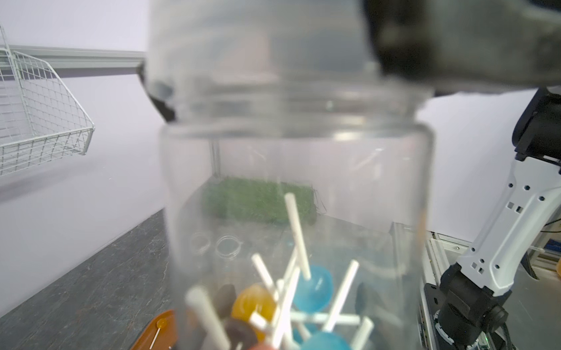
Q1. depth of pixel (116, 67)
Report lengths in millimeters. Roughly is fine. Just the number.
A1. 500

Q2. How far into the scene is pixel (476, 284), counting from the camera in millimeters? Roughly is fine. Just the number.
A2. 333

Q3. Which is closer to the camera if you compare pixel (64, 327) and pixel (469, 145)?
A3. pixel (64, 327)

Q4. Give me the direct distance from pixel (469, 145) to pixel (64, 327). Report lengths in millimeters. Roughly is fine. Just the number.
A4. 946

